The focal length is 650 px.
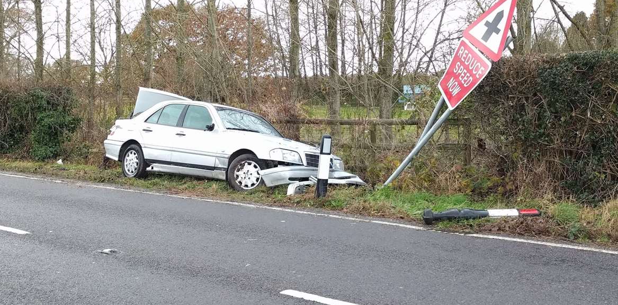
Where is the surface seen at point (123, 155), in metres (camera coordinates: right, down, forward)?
(-3.65, 0.06, 12.65)

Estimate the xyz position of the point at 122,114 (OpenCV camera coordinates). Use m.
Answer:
(-5.11, -1.03, 17.56)

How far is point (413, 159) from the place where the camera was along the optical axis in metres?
11.1

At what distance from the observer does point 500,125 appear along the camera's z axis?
980 cm

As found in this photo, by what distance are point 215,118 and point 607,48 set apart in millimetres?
6247

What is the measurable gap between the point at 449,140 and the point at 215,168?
395 centimetres

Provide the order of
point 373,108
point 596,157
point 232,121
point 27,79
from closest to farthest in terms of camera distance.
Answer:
1. point 596,157
2. point 232,121
3. point 373,108
4. point 27,79

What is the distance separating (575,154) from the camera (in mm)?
9169

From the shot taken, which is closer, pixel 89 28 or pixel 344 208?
pixel 344 208

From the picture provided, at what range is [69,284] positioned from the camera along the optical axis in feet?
17.0

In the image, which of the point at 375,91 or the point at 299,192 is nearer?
the point at 299,192

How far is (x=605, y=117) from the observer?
28.9ft

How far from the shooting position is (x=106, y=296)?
4878mm

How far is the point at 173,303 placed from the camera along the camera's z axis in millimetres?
4741

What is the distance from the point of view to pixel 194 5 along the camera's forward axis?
1622cm

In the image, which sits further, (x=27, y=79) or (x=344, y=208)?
(x=27, y=79)

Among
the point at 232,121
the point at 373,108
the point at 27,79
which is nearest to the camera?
the point at 232,121

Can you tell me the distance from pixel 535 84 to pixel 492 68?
0.64 m

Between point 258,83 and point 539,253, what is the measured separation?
33.5ft

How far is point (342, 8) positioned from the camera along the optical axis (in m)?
14.0

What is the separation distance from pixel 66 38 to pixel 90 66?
1797 millimetres

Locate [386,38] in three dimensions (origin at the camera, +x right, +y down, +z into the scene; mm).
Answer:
(1609, -2372, 13629)

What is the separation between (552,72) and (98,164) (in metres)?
10.1
